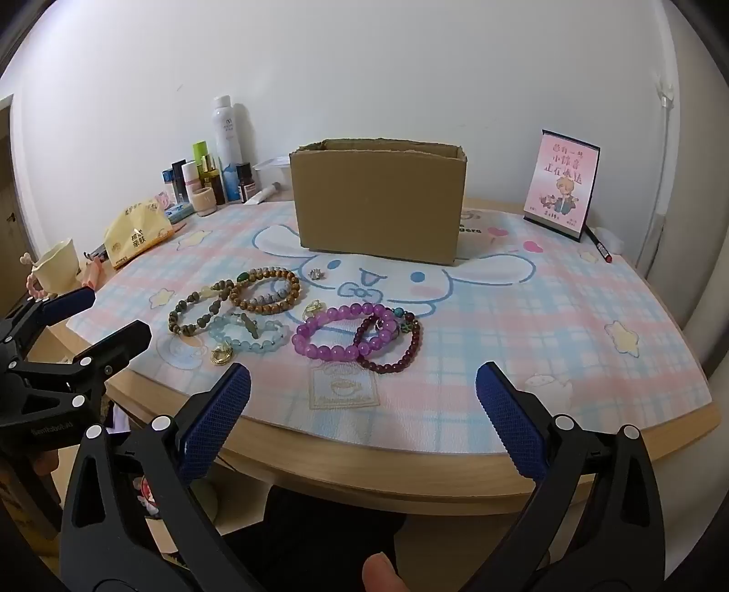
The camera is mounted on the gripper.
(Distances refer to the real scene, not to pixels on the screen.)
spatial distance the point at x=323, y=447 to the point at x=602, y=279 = 14 inches
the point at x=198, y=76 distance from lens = 17 inches
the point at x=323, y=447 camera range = 6 inches
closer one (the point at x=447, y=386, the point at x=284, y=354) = The point at x=447, y=386
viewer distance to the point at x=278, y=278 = 11 inches
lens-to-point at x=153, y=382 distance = 7 inches
